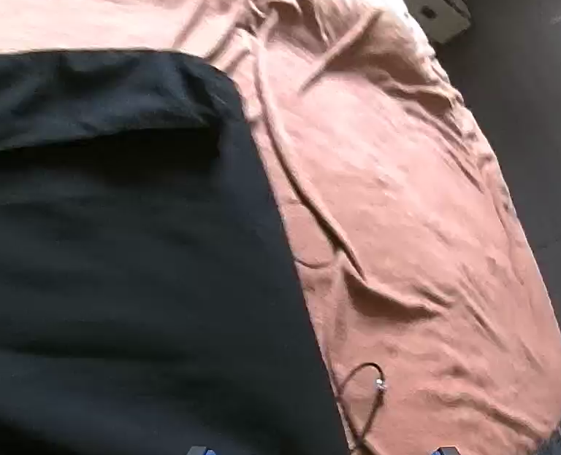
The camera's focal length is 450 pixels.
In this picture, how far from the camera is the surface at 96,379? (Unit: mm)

About 141 millimeters

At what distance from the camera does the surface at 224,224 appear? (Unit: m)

About 0.185 meters

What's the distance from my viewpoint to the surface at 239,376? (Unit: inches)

About 6.5 inches

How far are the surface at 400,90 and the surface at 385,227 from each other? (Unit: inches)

About 9.4 inches

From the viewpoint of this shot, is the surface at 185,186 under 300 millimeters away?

Yes

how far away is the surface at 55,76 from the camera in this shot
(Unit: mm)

About 168 millimeters

